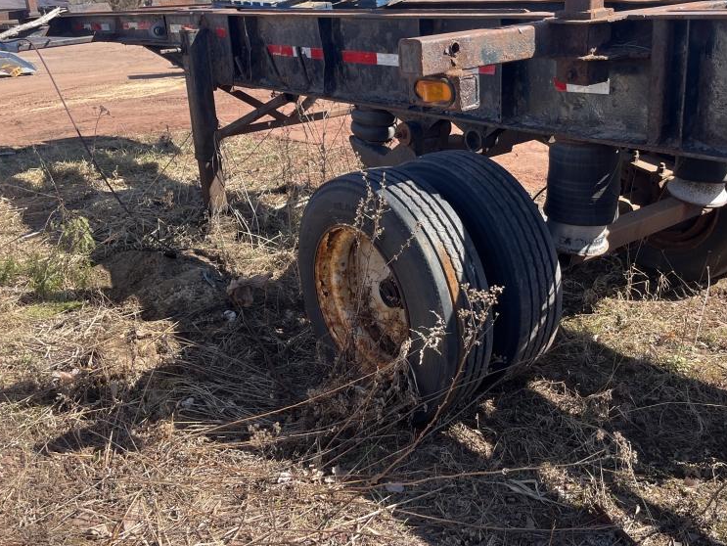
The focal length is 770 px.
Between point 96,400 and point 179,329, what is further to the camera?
point 179,329

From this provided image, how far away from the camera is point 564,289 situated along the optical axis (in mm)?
4641

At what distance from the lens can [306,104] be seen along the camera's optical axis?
571 centimetres

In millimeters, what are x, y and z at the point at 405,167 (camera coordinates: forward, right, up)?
(3274, 181, 452)

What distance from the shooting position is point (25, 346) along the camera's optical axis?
4094 mm

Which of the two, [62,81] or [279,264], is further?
[62,81]

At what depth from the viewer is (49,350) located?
4.01 metres

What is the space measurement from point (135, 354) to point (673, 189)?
9.03ft

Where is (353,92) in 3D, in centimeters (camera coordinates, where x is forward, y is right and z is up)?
(416, -5, 98)

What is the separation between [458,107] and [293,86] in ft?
7.85

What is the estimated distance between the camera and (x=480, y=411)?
11.2 feet

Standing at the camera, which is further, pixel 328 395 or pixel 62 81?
pixel 62 81

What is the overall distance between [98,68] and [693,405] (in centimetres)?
2088

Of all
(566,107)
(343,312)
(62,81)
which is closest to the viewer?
(566,107)

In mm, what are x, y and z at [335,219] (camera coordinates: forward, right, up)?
(3279, -120, 229)

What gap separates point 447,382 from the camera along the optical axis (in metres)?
2.98

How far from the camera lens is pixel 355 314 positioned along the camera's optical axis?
352cm

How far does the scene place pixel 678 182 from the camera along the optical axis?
3536 mm

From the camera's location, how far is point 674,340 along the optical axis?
13.1 feet

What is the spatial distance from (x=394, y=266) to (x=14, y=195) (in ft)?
17.8

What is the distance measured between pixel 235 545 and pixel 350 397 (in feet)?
2.83

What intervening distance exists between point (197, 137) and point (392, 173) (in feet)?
9.82

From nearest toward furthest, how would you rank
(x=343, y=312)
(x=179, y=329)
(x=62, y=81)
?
1. (x=343, y=312)
2. (x=179, y=329)
3. (x=62, y=81)
